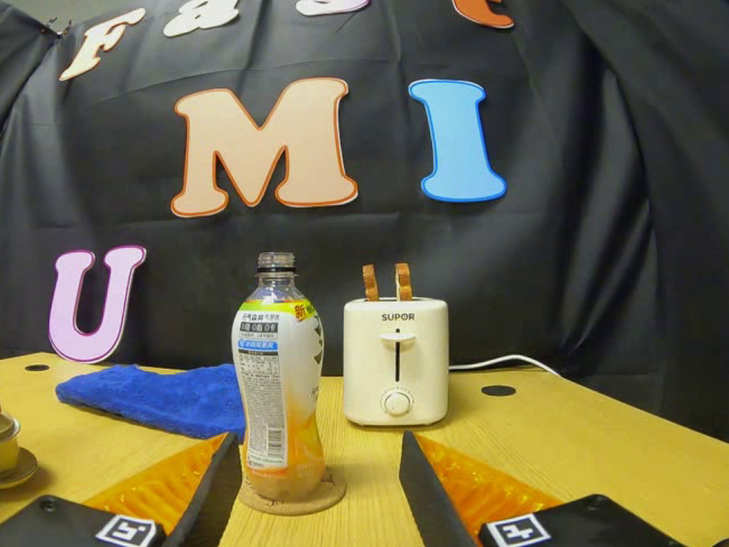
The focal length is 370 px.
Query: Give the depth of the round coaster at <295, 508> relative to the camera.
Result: 22.9 centimeters
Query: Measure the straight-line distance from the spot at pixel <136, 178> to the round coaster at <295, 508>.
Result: 81.2 centimeters
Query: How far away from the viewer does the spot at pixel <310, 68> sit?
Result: 68.3 centimeters
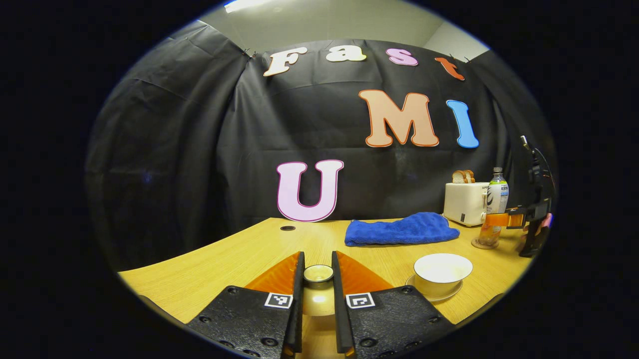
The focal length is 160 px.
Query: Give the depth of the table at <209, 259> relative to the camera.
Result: 25.0 centimeters
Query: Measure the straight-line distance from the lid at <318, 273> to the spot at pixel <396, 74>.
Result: 99.8 centimeters
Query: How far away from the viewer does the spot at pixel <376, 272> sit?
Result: 25.0 centimeters
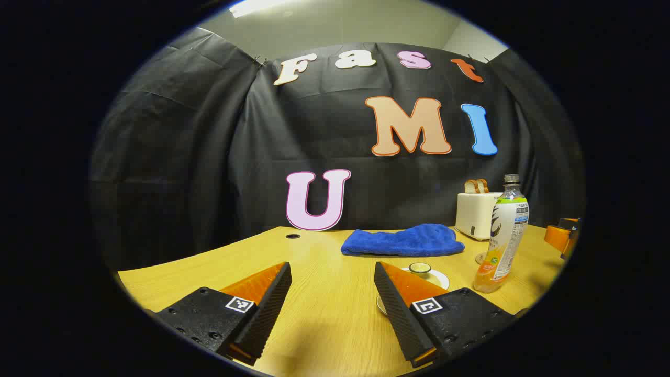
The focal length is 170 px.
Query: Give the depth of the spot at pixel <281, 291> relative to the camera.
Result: 9.9 centimeters
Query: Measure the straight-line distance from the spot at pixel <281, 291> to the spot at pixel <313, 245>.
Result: 44.5 centimeters
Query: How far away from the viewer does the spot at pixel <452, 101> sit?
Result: 58.8 centimeters
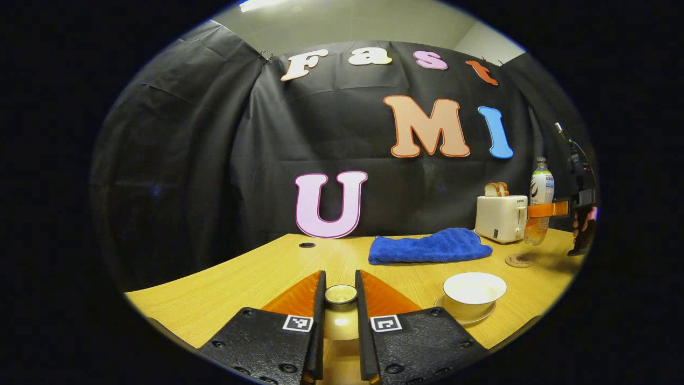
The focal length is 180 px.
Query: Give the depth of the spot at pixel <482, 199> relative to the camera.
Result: 51.5 centimeters
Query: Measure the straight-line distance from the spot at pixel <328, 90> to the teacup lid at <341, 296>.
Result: 89.5 centimeters
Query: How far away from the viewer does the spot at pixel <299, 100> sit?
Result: 74.4 centimeters
